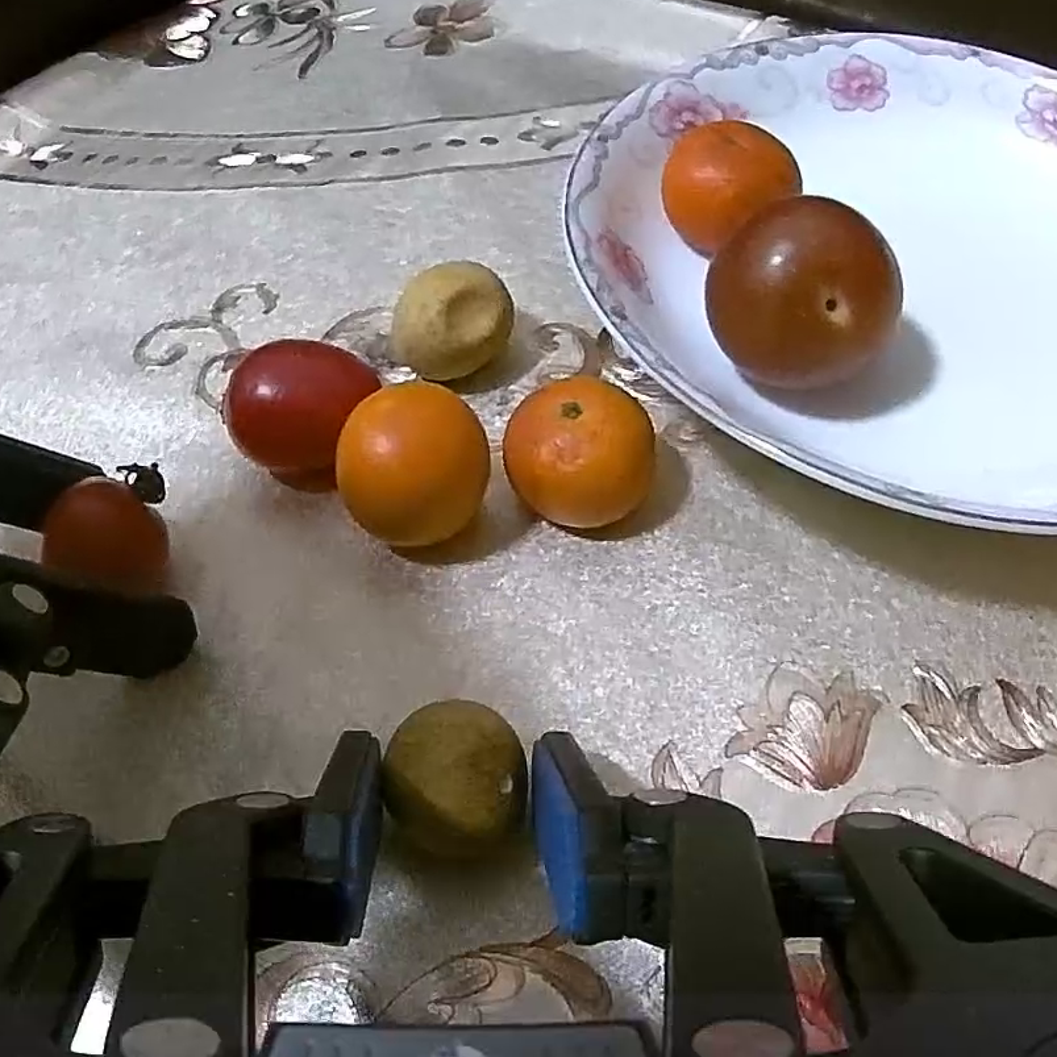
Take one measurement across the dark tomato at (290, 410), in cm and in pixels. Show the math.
Physical size ≈ 3.0 cm
Opposite edges: (262, 465), (325, 343)
Size in pixels = √((325 - 262)² + (465 - 343)²) = 137 px
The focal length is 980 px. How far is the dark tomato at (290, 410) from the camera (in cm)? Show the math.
Distance = focal length × physical size / size in pixels = 980 × 3.0 / 137 = 21.5 cm
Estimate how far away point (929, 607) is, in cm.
17.7
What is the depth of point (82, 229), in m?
0.292
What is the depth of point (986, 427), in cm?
19.2
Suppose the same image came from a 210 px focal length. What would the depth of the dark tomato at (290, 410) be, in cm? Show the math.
Distance = focal length × physical size / size in pixels = 210 × 3.0 / 137 = 4.6 cm
